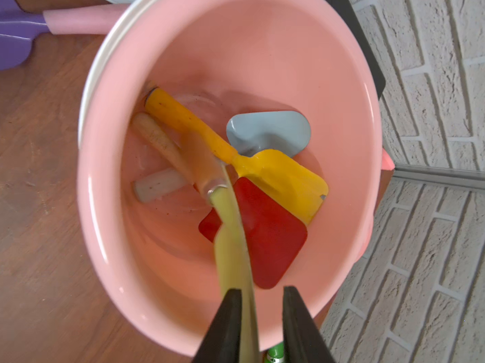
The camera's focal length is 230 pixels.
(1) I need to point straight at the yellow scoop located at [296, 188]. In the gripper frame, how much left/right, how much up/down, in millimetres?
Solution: 32 millimetres to the right; 31 millimetres down
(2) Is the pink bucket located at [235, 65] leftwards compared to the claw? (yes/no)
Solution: Yes
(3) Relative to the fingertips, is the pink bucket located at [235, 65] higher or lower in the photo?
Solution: Higher
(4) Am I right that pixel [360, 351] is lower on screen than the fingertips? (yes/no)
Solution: Yes
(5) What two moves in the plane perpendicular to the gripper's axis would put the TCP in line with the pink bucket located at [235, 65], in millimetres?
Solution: 28 millimetres to the left; 75 millimetres up
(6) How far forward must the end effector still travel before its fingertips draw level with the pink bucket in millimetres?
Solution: Approx. 164 millimetres
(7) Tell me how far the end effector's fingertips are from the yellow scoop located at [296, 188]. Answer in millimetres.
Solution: Approx. 146 millimetres
